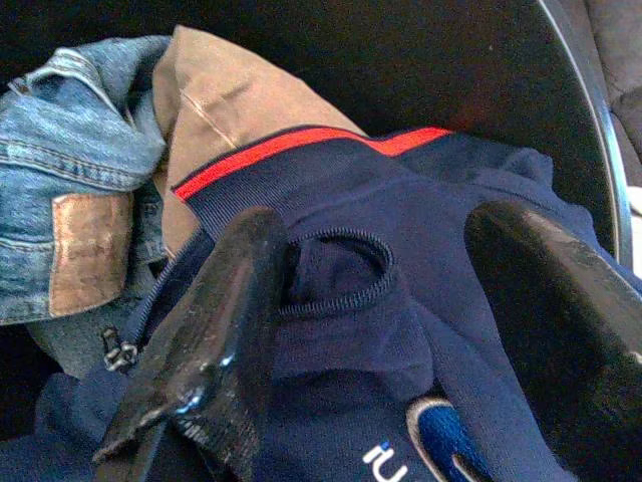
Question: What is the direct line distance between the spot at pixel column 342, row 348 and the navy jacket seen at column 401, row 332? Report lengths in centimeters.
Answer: 1.5 centimeters

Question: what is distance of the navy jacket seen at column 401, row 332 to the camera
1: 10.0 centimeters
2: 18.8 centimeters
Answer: 1: 10.0 centimeters

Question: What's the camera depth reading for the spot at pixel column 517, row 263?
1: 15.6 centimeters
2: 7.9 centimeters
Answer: 2: 7.9 centimeters

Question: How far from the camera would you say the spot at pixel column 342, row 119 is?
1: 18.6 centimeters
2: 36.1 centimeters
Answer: 1: 18.6 centimeters

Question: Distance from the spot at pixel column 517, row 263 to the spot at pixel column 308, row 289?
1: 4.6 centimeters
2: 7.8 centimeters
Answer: 1: 4.6 centimeters

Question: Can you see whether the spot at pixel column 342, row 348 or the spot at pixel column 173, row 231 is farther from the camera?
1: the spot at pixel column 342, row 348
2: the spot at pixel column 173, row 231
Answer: 2: the spot at pixel column 173, row 231

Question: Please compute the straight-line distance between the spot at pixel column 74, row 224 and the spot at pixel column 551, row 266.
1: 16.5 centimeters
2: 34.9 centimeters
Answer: 1: 16.5 centimeters

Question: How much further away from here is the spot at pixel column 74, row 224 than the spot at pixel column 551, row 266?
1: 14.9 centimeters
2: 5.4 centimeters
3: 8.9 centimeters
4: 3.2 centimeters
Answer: 3: 8.9 centimeters

